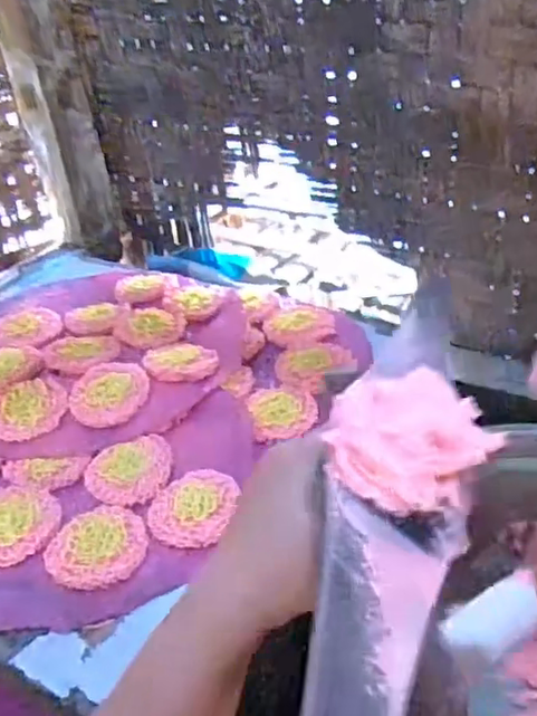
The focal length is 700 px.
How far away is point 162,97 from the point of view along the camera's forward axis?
110.0 cm

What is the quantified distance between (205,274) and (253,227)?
0.166m

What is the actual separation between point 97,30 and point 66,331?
55.2 centimetres

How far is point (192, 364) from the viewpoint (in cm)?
72.8

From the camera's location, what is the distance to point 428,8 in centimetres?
79.2

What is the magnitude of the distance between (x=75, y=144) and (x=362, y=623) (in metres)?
1.101

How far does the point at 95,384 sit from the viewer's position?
0.707m

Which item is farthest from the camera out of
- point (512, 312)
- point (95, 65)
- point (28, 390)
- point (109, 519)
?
point (95, 65)

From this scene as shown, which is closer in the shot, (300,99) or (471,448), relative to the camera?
(471,448)

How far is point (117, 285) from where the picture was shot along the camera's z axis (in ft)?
3.070

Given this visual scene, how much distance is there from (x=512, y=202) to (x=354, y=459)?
2.278 feet

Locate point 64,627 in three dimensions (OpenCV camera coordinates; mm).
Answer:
(-148, 195, 511)

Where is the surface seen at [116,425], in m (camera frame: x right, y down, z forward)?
(-0.147, 0.065, 0.675)

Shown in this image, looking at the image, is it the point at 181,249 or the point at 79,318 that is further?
the point at 181,249

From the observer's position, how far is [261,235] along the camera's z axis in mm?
1326

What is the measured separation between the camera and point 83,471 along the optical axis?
641 mm

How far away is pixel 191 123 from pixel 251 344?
492mm

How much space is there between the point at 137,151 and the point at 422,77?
1.774 ft

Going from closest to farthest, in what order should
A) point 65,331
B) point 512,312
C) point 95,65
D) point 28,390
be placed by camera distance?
point 28,390 → point 65,331 → point 512,312 → point 95,65

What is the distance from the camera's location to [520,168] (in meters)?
0.828

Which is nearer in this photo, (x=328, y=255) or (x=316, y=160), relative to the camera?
(x=316, y=160)

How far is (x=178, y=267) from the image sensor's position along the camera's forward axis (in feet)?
4.256

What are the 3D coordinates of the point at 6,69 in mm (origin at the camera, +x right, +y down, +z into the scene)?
(-435, -477, 1138)
